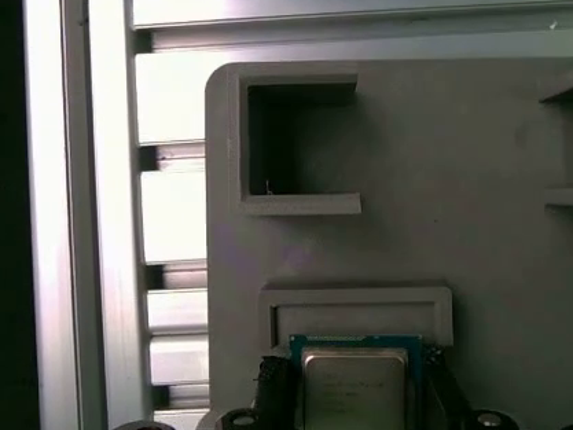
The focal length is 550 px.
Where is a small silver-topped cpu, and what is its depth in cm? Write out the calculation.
Location: (353, 385)
Endpoints: (302, 405), (406, 405)
Apparent span = 406 - 302 = 104 px
Actual span ≈ 2.8 cm
Depth = focal length * actual span / apparent span = 550 * 2.8 / 104 = 14.8 cm
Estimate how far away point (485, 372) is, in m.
0.173
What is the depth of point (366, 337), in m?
0.158
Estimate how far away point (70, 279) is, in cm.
18.1
